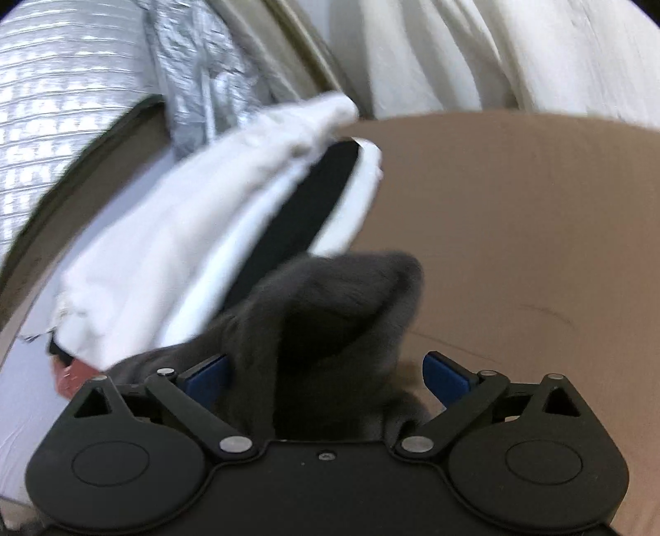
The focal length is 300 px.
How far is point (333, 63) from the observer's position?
2.633 ft

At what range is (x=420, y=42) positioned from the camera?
45.6 cm

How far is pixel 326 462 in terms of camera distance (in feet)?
0.179

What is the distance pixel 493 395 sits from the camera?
0.075m

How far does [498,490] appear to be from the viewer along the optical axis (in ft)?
0.134

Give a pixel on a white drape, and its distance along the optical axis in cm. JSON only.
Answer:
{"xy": [495, 54], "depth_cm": 36.2}

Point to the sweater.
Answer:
(330,326)

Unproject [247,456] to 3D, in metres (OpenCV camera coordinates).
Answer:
(-0.015, 0.033, 0.055)

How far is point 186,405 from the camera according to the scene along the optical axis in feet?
0.237

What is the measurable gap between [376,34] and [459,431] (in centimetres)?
74.4

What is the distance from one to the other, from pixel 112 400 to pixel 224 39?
0.986 m

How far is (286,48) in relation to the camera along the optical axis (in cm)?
73.0

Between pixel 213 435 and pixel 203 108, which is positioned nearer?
pixel 213 435

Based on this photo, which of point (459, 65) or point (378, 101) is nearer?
point (459, 65)

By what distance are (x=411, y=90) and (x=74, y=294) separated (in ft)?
2.312

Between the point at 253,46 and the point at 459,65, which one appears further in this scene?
the point at 253,46

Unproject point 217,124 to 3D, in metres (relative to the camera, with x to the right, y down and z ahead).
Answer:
(-0.300, -0.474, 0.750)

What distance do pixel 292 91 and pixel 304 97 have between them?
0.162ft

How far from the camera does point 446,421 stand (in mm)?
67
